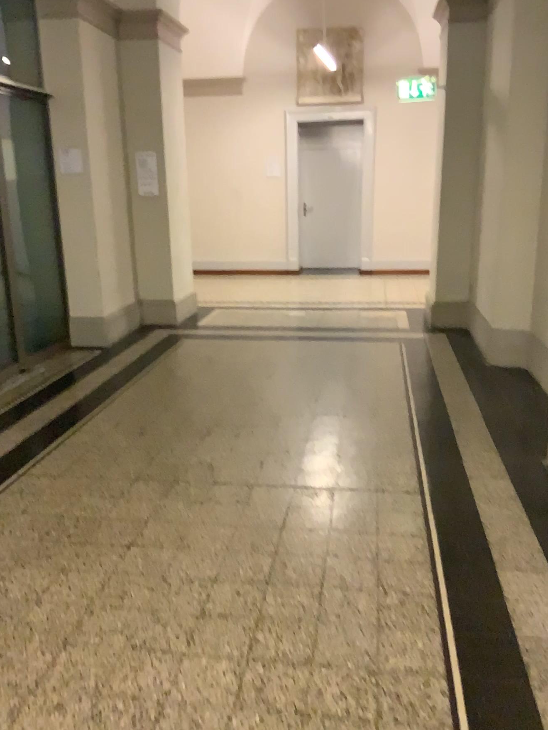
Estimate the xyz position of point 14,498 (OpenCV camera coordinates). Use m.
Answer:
(-1.23, 0.64, 3.17)

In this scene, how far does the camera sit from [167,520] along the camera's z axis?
2941 millimetres

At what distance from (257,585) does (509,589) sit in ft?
2.97

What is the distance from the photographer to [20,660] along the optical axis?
2094 millimetres

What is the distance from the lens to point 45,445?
379 centimetres

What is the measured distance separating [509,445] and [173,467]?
72.5 inches

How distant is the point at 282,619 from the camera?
7.46 ft

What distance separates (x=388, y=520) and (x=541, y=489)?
0.82m

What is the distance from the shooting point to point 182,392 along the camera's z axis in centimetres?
473

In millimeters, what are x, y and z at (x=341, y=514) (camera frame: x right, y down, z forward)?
(301, 666, 2973)

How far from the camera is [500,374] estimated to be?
499 cm

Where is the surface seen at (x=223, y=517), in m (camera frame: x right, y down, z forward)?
(-0.22, 0.68, 2.96)

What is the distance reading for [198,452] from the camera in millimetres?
3688

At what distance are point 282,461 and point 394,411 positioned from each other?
1039mm

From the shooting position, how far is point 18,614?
7.63 ft

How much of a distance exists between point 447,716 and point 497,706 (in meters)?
0.15

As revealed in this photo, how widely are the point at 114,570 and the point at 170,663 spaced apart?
0.60 metres

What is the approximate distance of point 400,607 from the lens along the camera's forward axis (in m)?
2.32
